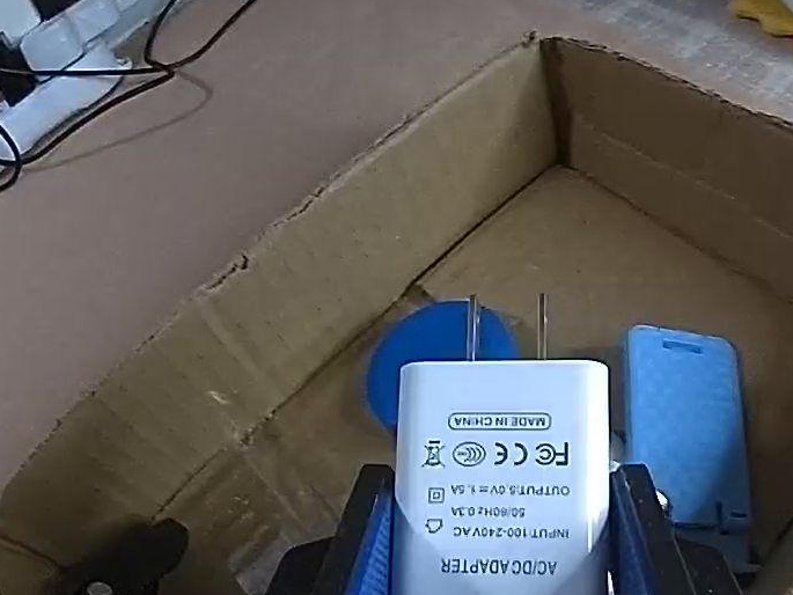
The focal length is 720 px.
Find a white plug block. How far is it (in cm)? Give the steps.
Location: (500, 445)
Edge pixels: (396, 501), (608, 503)
Size in pixels = sqrt((608 - 396)^2 + (503 - 501)^2) = 212 px
Actual size: about 3.3 cm
Distance = focal length * actual size / size in pixels = 720 * 3.3 / 212 = 11.2 cm
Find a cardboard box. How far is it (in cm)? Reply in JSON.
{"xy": [578, 173], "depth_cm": 28.0}
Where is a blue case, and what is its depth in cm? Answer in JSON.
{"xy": [681, 376], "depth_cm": 20.8}
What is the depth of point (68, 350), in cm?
28.3
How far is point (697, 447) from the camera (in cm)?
19.6
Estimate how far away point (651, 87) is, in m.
0.227
